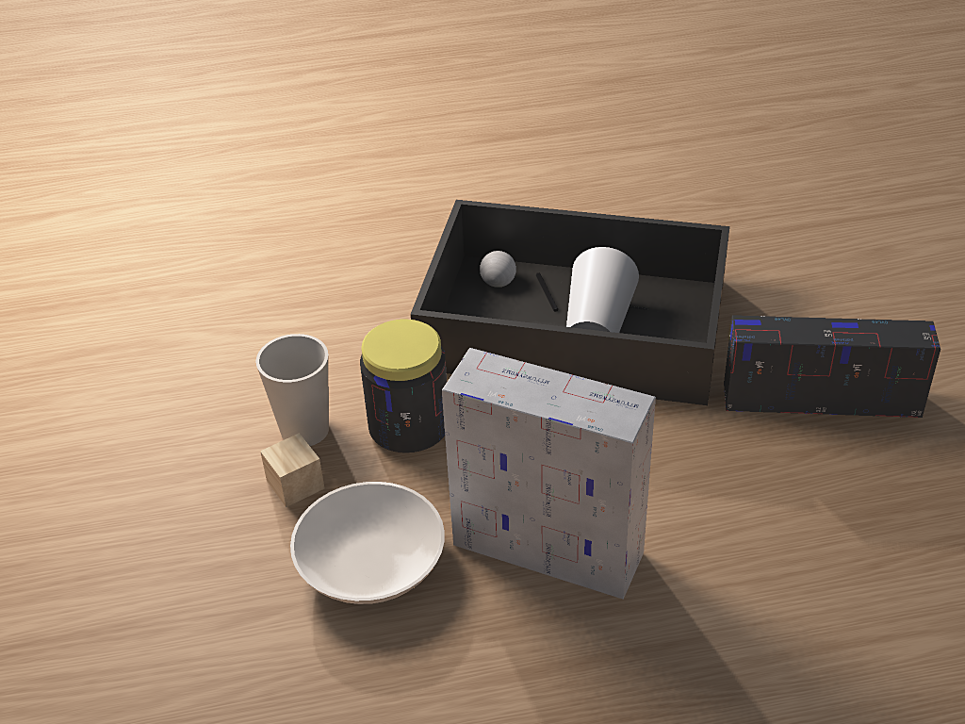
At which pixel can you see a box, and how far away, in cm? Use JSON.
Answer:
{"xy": [830, 366], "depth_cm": 123.3}

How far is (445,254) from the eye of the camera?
54.44 inches

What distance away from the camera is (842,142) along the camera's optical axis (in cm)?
163.1

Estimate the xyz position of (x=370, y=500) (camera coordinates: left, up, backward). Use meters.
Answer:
(0.102, -0.126, -1.186)

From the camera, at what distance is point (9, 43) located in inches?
74.74

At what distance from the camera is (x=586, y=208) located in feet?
5.070

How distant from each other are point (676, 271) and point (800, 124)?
36.7 cm

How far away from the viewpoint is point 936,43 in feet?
5.928

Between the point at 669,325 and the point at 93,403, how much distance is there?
0.602 meters

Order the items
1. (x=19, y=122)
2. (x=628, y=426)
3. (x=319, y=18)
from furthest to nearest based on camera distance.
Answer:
1. (x=319, y=18)
2. (x=19, y=122)
3. (x=628, y=426)

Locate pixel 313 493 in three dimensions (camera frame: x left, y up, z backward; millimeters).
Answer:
(159, -123, -1221)

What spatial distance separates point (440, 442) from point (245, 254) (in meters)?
0.389

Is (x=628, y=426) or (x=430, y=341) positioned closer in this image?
(x=628, y=426)

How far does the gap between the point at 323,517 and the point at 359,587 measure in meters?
0.078

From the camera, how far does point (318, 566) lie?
3.756 ft

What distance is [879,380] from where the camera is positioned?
1240 millimetres

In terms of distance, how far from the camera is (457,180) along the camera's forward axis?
5.244 feet

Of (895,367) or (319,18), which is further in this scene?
(319,18)
